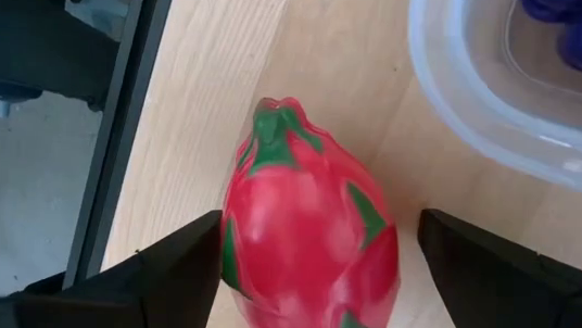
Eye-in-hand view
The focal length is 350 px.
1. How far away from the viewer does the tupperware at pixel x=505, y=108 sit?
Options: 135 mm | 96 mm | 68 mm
96 mm
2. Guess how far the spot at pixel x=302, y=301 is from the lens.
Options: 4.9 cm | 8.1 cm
8.1 cm
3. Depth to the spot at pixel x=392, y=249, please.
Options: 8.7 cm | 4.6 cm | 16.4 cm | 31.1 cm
8.7 cm
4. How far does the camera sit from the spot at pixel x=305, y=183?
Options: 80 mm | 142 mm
80 mm
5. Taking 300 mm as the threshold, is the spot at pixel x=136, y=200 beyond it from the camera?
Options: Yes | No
No
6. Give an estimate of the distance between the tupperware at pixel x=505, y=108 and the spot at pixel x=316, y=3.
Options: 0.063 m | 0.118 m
0.063 m
